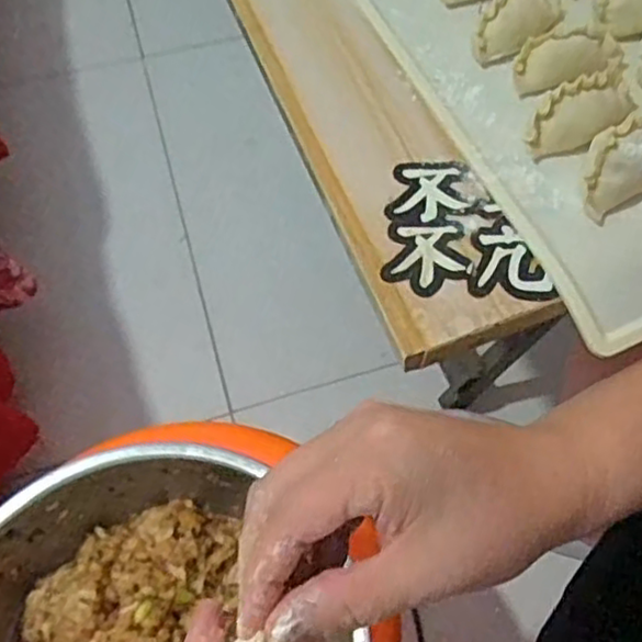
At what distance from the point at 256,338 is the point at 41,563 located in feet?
1.41

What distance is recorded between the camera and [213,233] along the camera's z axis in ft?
3.11

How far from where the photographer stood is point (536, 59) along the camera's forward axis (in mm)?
352

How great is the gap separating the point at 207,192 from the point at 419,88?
0.65 metres

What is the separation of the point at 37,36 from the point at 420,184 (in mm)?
1007

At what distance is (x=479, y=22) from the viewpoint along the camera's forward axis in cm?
36.8

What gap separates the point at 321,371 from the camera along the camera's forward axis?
0.82m

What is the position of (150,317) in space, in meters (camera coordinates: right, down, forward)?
(-0.204, -0.004, 0.940)

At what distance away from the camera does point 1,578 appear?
1.461ft

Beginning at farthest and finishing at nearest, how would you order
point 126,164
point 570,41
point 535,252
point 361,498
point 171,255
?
point 126,164, point 171,255, point 570,41, point 535,252, point 361,498

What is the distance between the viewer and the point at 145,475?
45.7cm

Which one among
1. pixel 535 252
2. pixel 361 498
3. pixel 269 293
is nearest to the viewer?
pixel 361 498

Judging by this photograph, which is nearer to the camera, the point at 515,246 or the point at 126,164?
the point at 515,246

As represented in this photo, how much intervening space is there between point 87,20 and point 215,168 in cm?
40.8

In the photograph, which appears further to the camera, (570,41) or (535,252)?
(570,41)

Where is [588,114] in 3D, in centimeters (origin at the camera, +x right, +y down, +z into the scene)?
(12.5, -9.6, 33.3)

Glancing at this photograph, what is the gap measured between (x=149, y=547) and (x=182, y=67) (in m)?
0.85

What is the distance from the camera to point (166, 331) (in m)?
0.93

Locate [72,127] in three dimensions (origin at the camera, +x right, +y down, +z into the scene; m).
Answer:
(-0.367, -0.290, 1.170)

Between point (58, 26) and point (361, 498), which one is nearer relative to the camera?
point (361, 498)

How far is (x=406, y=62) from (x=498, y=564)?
249mm

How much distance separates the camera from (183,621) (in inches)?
17.49

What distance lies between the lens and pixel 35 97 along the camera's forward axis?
1.16 metres
